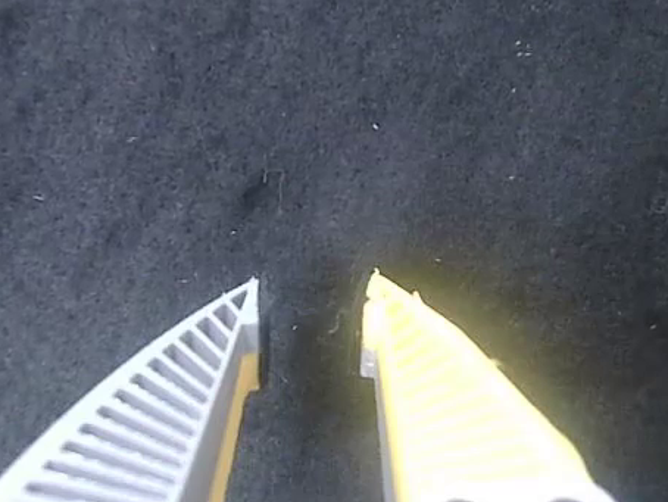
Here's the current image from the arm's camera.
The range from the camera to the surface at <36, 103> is 14 centimeters.
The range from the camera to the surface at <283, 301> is 14 centimeters.
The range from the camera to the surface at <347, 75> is 14 centimeters.
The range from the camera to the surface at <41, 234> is 14 centimeters.
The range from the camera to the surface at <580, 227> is 14 centimeters.
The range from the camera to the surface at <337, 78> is 14 centimeters.
